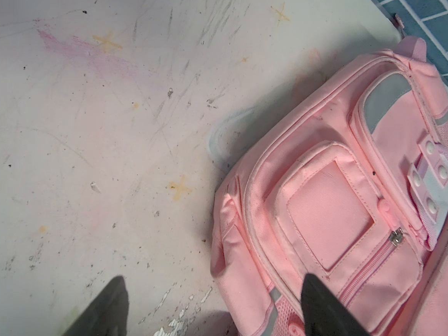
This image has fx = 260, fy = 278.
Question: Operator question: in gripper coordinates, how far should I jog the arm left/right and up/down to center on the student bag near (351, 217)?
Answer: right by 0.140 metres, then down by 0.092 metres

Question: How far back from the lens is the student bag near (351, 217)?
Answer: 0.253 metres

